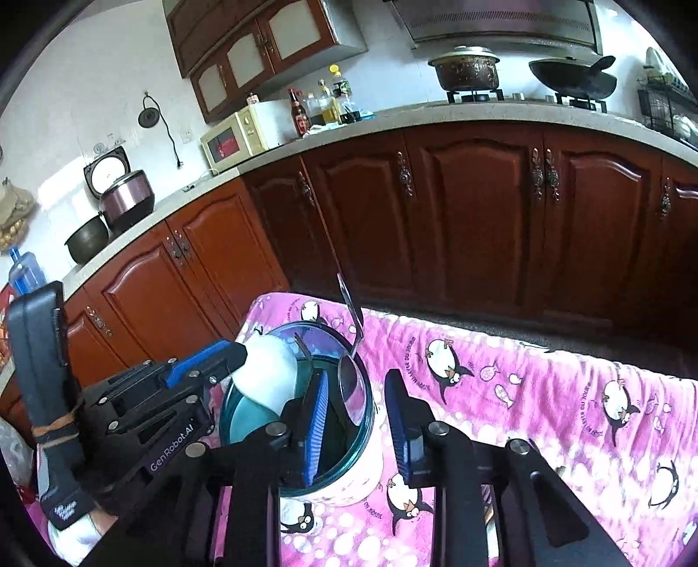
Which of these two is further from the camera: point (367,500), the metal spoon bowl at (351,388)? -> point (367,500)
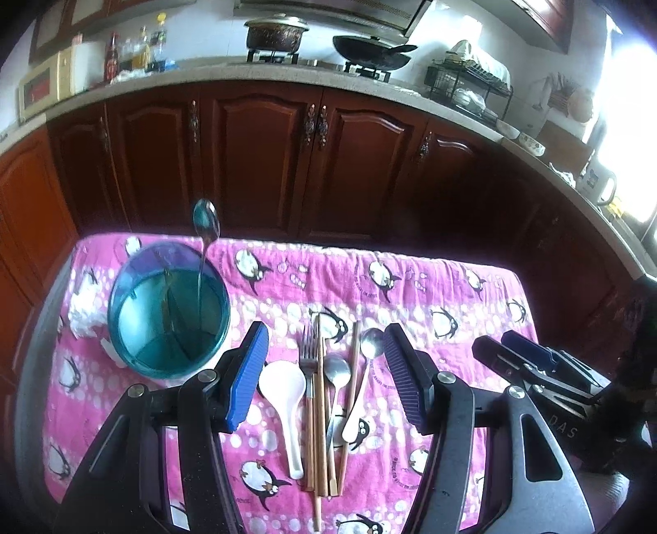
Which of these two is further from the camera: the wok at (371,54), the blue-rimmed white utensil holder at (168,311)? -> wok
